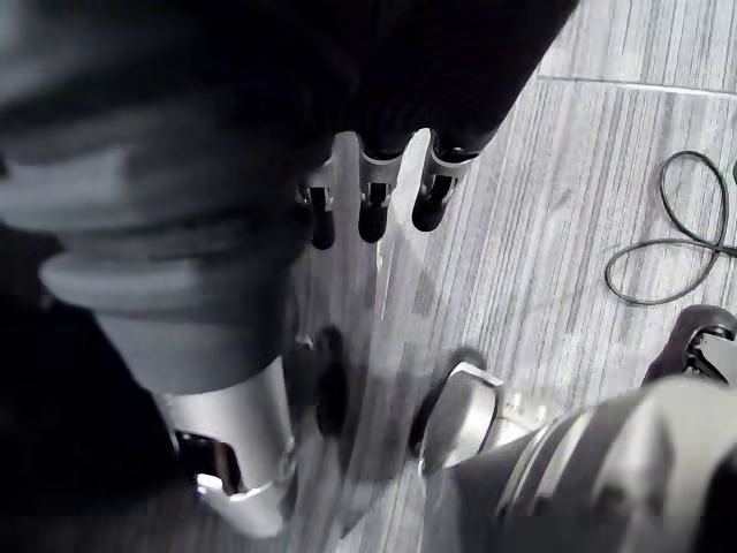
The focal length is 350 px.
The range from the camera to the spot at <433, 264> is 582 millimetres.
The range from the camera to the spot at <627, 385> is 507 millimetres.
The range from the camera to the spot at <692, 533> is 81 millimetres.
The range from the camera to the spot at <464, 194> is 575 millimetres.
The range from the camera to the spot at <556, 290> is 536 millimetres.
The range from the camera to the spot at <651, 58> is 523 millimetres.
